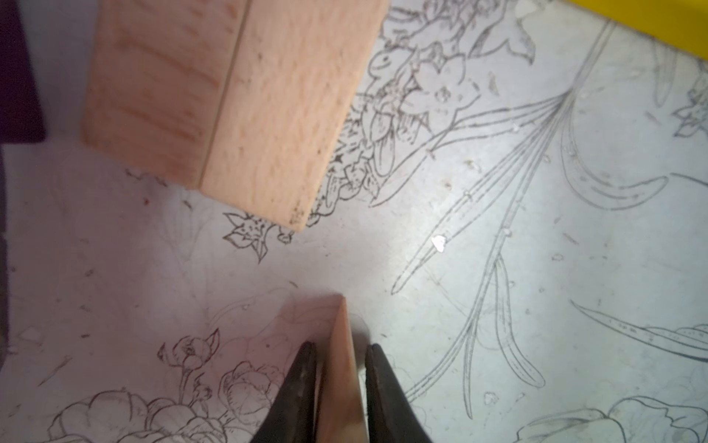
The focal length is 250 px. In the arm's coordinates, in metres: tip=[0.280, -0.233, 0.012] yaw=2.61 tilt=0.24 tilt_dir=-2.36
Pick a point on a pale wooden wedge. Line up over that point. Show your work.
Pale wooden wedge: pixel (339, 383)
Where the gripper would land: (342, 358)
Gap right in the image ≈ -0.002 m
Gap up in the image ≈ 0.007 m, ignoring height (the point only appears below the landing spot because of the viewpoint)
Image right, in the arm's axes = (cos(yaw), sin(yaw)) = (cos(2.61), sin(2.61)) = (-0.862, 0.507)
Image up, in the arm's axes = (-sin(yaw), cos(yaw)) = (-0.507, -0.862)
Move = gap right × image right + gap up × image up = -0.002 × (-0.862, 0.507) + 0.007 × (-0.507, -0.862) = (-0.002, -0.007) m
New position = tip + move = (0.280, -0.233) + (-0.002, -0.007) = (0.278, -0.240) m
Length of the move = √((-0.002)² + (-0.007)²) = 0.007 m
Lined up to begin with (within 0.02 m)? 0.007 < 0.02, so yes
